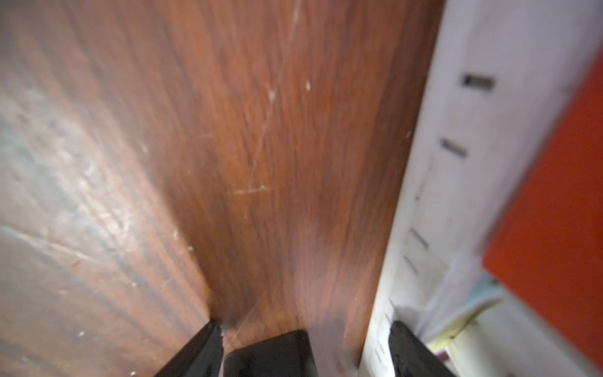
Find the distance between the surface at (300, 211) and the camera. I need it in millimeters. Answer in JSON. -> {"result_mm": 69}
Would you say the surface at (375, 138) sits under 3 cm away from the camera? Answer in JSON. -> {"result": false}
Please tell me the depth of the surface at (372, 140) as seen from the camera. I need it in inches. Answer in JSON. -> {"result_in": 2.4}
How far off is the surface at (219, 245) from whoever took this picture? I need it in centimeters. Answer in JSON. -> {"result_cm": 6.8}
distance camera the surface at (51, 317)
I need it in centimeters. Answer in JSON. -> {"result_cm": 6.8}
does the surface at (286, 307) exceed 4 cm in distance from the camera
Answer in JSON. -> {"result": true}
